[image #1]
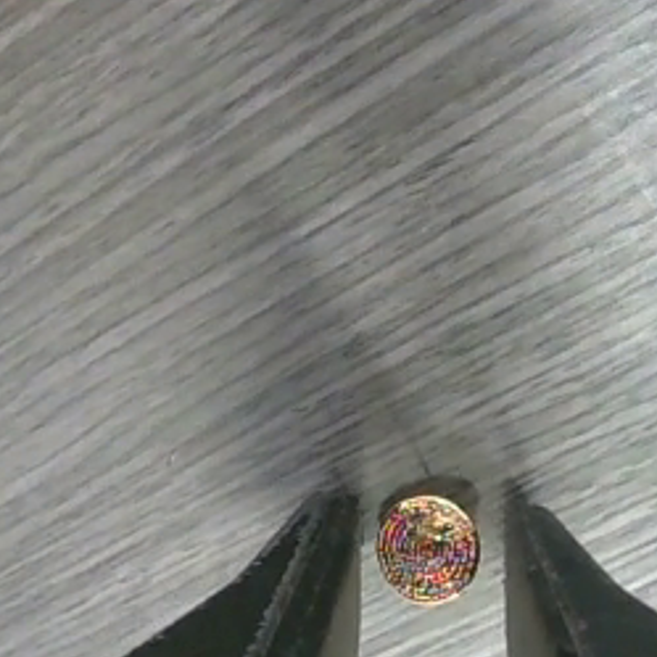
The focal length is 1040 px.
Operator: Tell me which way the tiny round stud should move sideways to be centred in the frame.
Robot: left
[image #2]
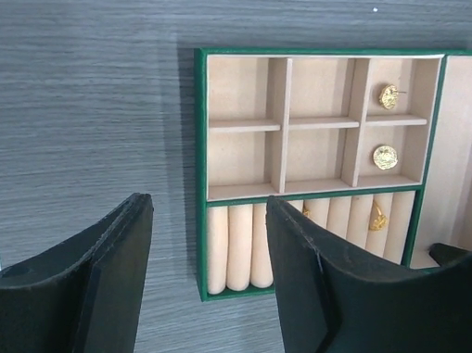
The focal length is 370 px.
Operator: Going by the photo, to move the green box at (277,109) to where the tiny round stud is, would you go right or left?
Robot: right
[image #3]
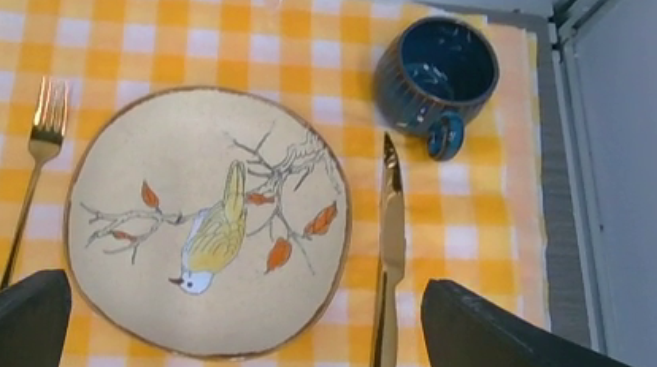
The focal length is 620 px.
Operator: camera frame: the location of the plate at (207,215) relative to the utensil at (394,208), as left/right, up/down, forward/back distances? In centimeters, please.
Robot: left 13.9, down 0.6, back 2.7
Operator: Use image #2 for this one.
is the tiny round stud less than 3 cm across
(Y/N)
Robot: Y.
